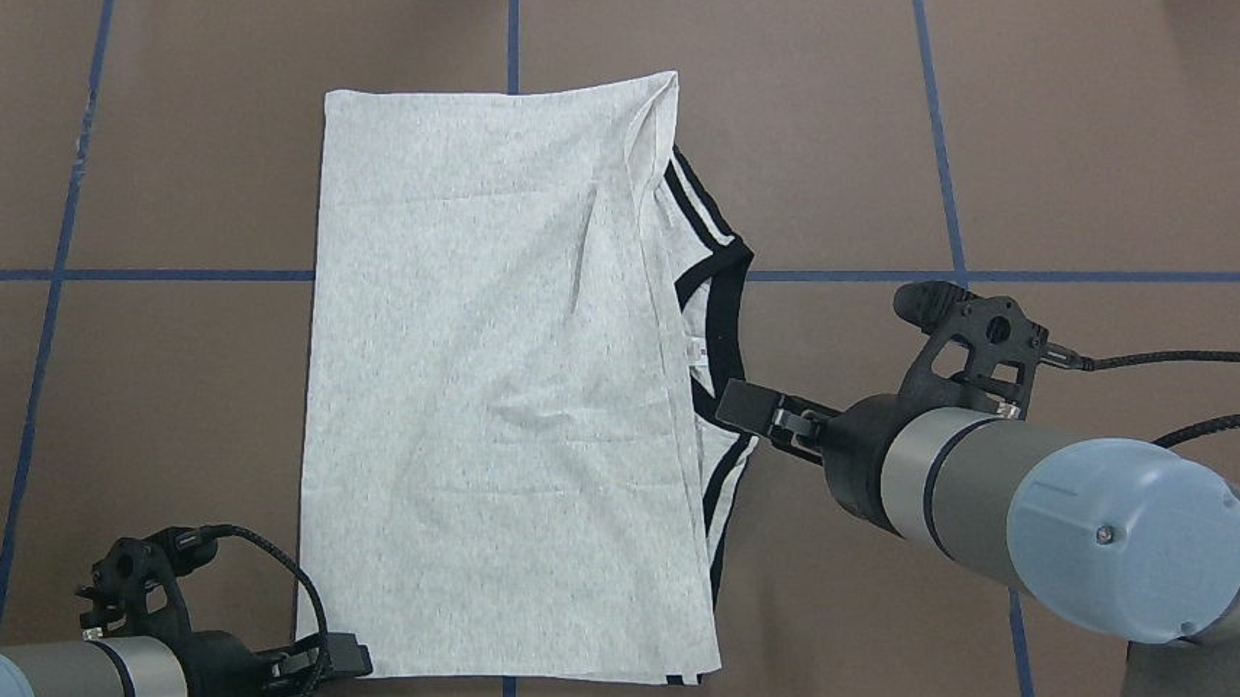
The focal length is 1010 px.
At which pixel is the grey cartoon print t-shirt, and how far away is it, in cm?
(517, 471), 82.7 cm
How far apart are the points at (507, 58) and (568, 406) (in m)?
0.368
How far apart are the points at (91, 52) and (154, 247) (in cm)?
23.2
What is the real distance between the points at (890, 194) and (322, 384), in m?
0.541
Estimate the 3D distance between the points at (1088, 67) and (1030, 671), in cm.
58.9
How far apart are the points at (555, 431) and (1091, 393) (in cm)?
45.7
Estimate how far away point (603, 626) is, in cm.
78.0
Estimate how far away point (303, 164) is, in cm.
93.7
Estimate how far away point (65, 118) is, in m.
0.947
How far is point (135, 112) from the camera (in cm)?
95.0
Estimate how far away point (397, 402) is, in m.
0.833
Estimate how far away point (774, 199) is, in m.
0.930
